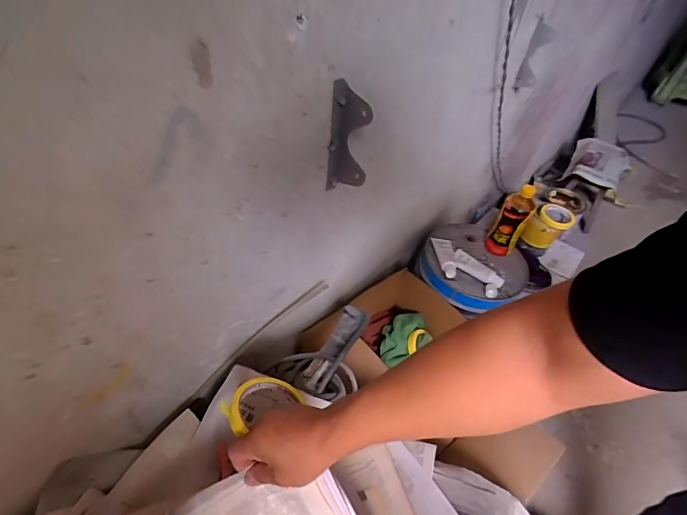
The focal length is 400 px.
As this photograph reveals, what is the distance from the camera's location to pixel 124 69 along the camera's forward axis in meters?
0.313

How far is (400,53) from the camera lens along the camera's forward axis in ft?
2.448

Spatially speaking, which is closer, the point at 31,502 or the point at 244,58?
the point at 244,58

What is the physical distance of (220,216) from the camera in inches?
18.79

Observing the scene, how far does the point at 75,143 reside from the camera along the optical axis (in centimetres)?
31.2

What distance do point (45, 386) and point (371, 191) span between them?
660 millimetres

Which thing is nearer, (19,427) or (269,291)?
(19,427)

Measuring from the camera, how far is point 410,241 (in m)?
1.079

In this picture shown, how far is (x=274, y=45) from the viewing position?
40.3 centimetres

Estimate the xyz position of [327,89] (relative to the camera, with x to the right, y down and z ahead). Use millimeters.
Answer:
(-20, -209, 496)

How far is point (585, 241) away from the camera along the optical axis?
1.755 metres

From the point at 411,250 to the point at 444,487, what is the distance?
610 millimetres

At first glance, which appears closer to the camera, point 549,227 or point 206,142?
point 206,142

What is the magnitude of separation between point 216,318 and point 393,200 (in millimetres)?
522

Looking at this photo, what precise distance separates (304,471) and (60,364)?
28.3cm

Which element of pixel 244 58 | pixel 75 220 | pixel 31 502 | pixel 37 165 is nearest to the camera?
pixel 37 165

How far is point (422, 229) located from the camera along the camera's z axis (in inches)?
41.65

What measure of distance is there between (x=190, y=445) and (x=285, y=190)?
0.389 meters

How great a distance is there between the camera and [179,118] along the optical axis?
14.59 inches

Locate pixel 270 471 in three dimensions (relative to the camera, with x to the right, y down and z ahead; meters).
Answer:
(-0.073, 0.214, 0.399)

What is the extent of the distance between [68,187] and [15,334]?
15.6 centimetres

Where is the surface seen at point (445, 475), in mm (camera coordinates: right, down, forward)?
(162, 346, 640)

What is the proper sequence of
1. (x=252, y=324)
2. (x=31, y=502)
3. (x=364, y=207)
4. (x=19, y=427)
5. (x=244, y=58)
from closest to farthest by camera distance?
(x=244, y=58) < (x=19, y=427) < (x=31, y=502) < (x=252, y=324) < (x=364, y=207)
